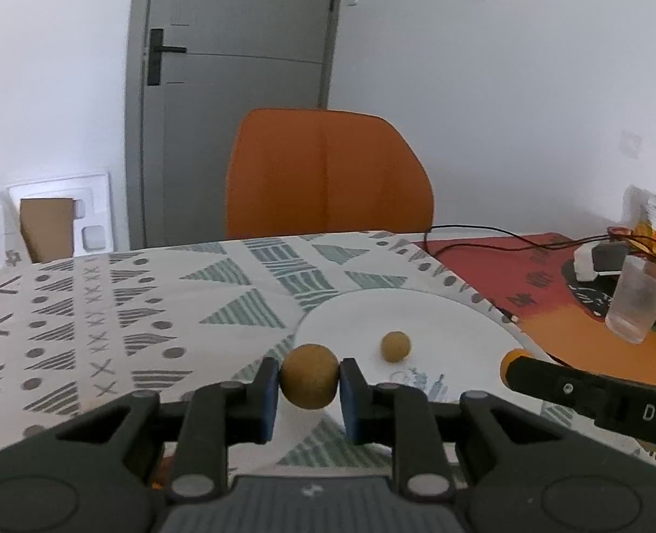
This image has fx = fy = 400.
**Order the spot at pixel <464, 112> and the spot at pixel <313, 263> by distance to the camera: which is closest?**
The spot at pixel <313, 263> is nearer the lens.

**distance from camera to the spot at pixel <291, 52>?**
Approximately 155.1 cm.

**Estimate how far from the lens the spot at pixel <643, 152> is.**
Its depth is about 61.5 cm.

**is the spot at pixel <533, 181> more distant from the lens than the spot at pixel <216, 132>
Reply YES or NO.**
NO

**Range to the spot at pixel <173, 95>?**
Its depth is about 141.2 cm.

